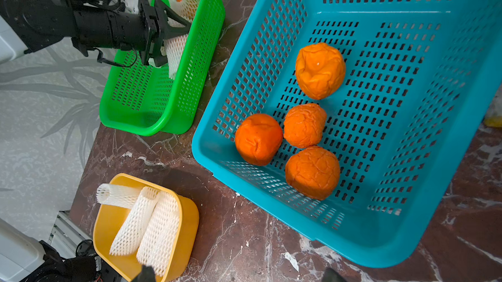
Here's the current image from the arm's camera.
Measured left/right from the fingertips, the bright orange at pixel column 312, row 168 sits 0.09 metres to the right.
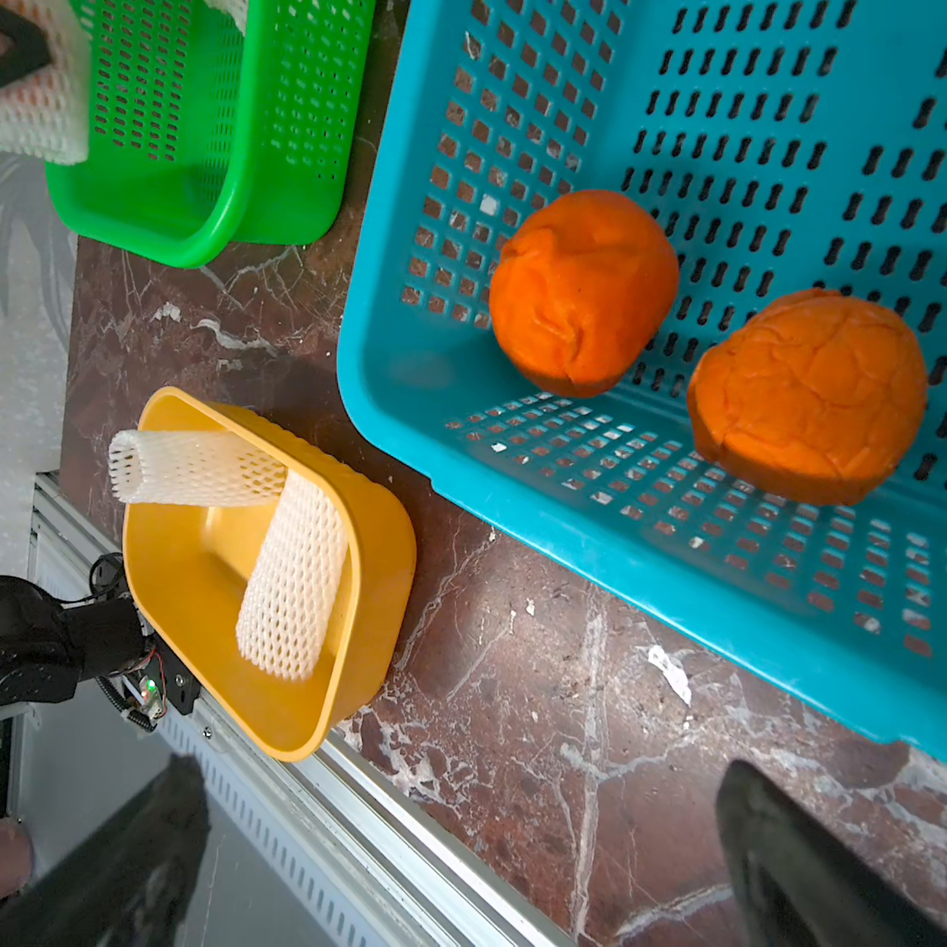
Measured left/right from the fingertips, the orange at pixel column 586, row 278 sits 0.04 metres to the right.
